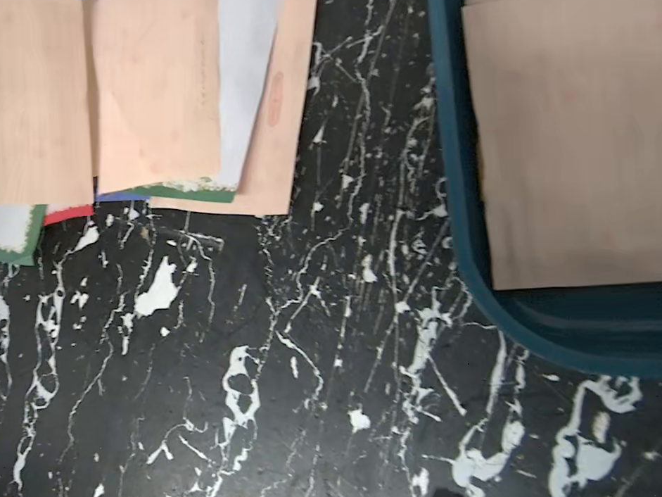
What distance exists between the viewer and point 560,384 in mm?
248

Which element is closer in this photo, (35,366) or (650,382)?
(650,382)

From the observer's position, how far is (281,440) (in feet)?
0.886

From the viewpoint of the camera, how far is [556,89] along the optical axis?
0.255 m

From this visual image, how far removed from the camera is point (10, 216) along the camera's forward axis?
12.70 inches

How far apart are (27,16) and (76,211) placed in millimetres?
130

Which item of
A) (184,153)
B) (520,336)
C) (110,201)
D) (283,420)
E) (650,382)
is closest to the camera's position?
(520,336)

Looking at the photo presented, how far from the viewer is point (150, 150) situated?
0.302 metres

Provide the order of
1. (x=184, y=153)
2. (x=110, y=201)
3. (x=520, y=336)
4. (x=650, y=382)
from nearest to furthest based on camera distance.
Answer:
(x=520, y=336) → (x=650, y=382) → (x=184, y=153) → (x=110, y=201)

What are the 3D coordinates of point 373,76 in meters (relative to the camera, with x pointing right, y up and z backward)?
(0.022, 0.094, -0.288)

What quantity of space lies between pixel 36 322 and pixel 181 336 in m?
0.130

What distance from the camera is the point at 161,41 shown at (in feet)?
1.015

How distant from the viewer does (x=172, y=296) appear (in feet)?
0.978

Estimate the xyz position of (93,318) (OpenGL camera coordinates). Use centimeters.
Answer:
(-17.0, -4.7, -30.9)

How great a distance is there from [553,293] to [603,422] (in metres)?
0.056

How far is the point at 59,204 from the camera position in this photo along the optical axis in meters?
0.304

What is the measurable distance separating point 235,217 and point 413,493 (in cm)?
17.3

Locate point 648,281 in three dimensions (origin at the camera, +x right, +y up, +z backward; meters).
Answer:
(0.133, -0.013, -0.240)

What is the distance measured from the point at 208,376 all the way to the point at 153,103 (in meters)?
0.174

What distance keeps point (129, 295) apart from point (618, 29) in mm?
300

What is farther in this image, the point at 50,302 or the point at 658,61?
the point at 50,302

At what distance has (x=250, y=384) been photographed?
27.8 centimetres

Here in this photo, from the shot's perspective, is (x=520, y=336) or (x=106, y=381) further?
(x=106, y=381)
